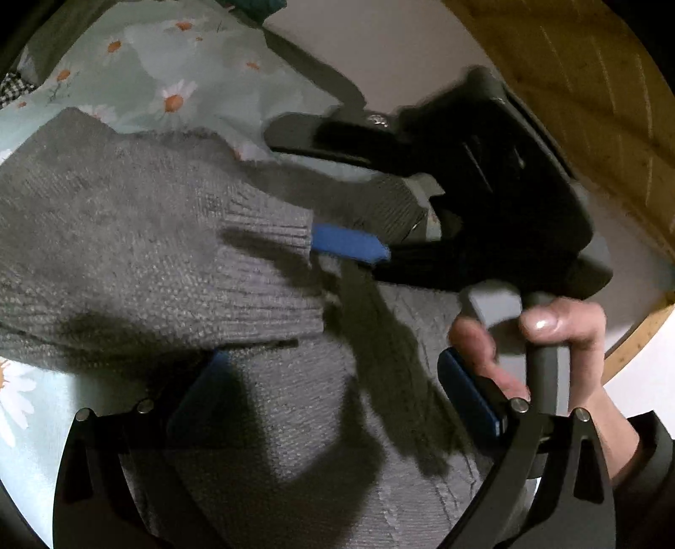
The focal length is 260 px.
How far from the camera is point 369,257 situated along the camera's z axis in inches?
6.37

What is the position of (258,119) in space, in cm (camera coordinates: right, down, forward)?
(-9.2, -19.5, 25.9)

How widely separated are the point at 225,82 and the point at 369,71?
855 mm

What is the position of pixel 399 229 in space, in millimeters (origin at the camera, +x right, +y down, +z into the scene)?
(107, -86, 410)

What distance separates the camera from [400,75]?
791 millimetres

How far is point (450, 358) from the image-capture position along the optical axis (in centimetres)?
9.7

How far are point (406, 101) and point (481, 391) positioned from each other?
117.9cm

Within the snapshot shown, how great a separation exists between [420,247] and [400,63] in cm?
107.3

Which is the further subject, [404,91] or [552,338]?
[404,91]

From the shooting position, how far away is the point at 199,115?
0.208 meters

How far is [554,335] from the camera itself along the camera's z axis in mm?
84

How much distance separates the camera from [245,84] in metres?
0.245

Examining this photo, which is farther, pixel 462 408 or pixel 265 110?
pixel 265 110

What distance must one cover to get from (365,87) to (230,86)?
85.2cm

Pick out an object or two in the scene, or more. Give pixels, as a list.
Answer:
- grey sweater (139, 236)

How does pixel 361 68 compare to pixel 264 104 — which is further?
pixel 361 68

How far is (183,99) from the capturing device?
193 mm

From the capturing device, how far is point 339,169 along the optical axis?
35.3cm
